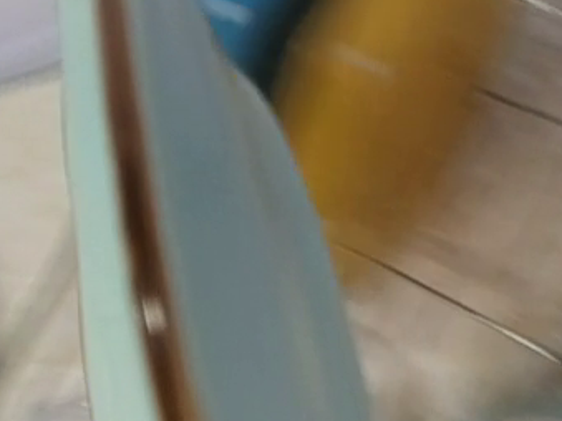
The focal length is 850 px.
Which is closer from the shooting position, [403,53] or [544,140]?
[403,53]

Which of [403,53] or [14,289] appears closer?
[403,53]

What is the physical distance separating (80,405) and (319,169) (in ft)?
0.95

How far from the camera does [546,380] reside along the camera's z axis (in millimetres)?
402

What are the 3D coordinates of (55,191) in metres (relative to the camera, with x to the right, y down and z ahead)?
(-0.154, -0.012, 0.572)

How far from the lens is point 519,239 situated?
43.2 cm

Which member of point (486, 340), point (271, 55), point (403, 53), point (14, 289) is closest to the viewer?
point (403, 53)

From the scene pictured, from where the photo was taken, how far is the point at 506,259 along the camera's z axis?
43.1 centimetres

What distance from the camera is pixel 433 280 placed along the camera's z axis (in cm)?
44.4

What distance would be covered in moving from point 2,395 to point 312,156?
0.34 m

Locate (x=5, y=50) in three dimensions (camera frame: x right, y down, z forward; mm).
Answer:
(-218, -124, 644)

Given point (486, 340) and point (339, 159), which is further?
point (486, 340)

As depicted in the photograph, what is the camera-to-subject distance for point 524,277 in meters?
0.42

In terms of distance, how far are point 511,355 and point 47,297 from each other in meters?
0.30

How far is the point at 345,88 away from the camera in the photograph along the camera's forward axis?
0.904 ft

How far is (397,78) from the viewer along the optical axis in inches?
10.97

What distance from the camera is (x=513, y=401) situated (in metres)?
0.40

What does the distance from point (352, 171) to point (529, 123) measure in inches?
7.91

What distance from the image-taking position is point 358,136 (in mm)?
282

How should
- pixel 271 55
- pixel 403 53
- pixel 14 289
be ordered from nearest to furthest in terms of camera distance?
pixel 403 53 < pixel 271 55 < pixel 14 289

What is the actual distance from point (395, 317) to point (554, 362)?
0.09 m

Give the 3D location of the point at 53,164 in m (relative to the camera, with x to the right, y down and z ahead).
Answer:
(-0.158, -0.031, 0.581)

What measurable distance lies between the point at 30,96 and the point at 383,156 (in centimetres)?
38.4
